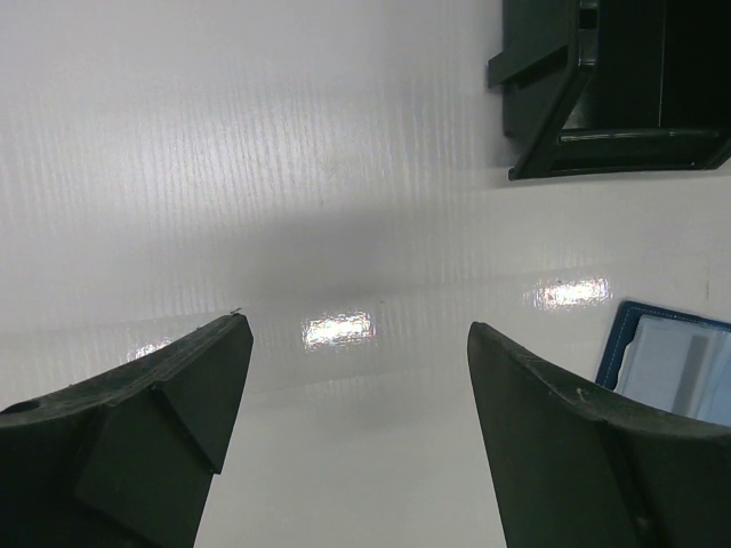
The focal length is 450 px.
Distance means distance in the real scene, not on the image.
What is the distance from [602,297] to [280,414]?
20.4cm

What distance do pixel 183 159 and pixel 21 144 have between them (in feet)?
0.237

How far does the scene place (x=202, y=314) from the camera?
0.233 metres

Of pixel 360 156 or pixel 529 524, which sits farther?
pixel 360 156

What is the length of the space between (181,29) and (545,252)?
0.225m

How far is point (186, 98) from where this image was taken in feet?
0.710

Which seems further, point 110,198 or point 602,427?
point 110,198

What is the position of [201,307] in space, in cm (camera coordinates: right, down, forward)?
(-8.8, 1.5, 23.2)

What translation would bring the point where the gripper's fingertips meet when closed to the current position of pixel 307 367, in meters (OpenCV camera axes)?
(-0.030, 0.033, 0.097)

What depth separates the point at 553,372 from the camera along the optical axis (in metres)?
0.097

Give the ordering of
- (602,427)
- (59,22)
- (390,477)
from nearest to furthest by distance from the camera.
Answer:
(602,427)
(59,22)
(390,477)

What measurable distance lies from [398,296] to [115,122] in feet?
0.544

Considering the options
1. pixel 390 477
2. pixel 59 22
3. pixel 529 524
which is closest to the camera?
pixel 529 524

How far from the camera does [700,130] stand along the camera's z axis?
21.8cm

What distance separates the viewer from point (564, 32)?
170 millimetres

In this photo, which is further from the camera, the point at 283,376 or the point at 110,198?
the point at 283,376

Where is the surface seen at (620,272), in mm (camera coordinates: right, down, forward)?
(154, -4, 272)

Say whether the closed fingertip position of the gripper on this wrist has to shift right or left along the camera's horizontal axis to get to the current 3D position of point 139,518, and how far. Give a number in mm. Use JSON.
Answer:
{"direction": "left", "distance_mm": 38}

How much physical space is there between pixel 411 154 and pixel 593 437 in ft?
0.648

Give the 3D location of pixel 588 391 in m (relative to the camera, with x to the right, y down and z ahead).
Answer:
(0.043, 0.022, 0.087)

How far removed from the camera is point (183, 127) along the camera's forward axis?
0.218 meters

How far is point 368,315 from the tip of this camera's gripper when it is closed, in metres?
0.099

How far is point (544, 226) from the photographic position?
0.850ft

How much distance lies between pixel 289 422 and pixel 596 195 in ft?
0.726

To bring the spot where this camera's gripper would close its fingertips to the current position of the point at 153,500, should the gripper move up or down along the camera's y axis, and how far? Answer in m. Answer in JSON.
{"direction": "down", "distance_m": 0.027}

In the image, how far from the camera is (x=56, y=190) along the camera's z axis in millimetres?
212

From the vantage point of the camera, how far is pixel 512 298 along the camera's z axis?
26.2cm
